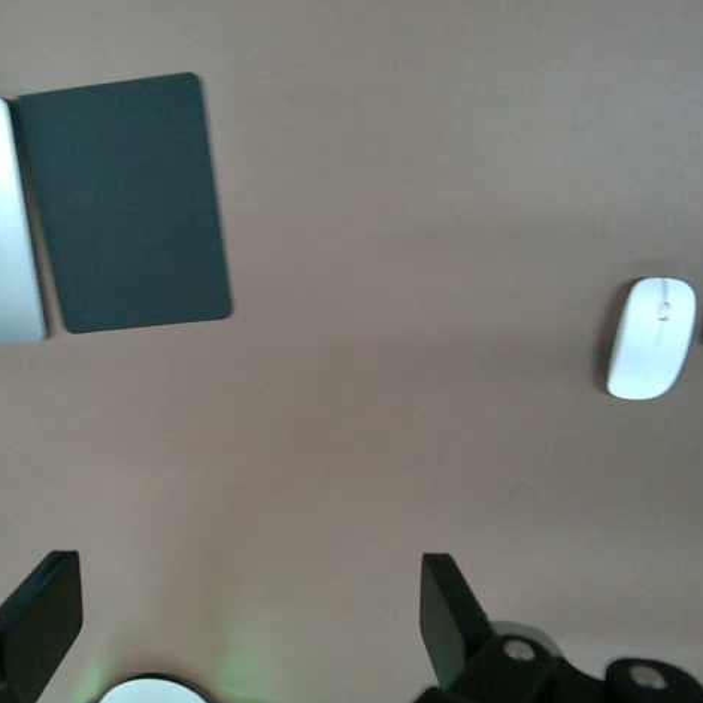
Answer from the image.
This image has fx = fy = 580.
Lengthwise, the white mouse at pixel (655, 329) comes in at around 4.4 inches.
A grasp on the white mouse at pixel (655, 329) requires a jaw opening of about 2.5 inches.
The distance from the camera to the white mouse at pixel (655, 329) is 19.6 inches.
